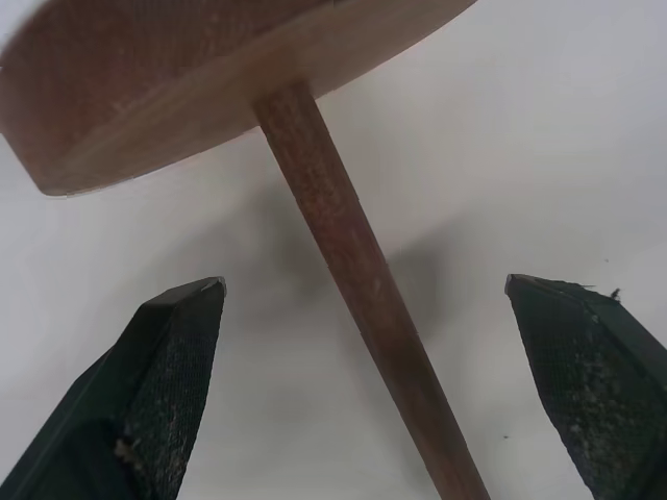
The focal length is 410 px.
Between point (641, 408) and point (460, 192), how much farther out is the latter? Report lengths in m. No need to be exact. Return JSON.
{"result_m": 0.08}

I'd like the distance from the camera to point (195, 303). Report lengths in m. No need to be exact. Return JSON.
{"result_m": 0.08}

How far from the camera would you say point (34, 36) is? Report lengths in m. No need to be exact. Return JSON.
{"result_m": 0.06}

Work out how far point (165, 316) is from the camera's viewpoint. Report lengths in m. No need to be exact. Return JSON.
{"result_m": 0.07}

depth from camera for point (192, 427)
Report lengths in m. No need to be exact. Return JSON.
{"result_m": 0.08}

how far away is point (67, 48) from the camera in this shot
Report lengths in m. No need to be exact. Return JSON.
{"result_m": 0.06}

